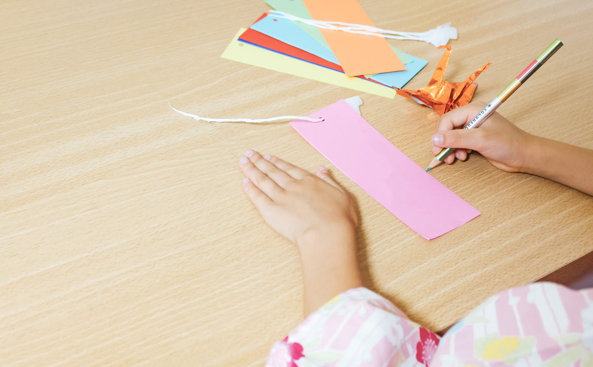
The distance from the pink paper strip at (384, 170) to the yellow paper strip at (299, 68) is 0.136 m.
The z-distance from the camera to the light blue paper strip at (324, 52) is 0.518 m.
The distance from the camera to the yellow paper strip at (299, 68) minus the distance to the surface at (49, 250) comes out to 0.125 m.
Relative to the camera, the surface at (382, 102) sits at a depth of 0.490 m.
Of the surface at (421, 152) and the surface at (57, 227), the lower depth value goes to the surface at (57, 227).
The 3D distance between the light blue paper strip at (324, 52) and the colored pencil at (501, 97) comes to 0.169 m.
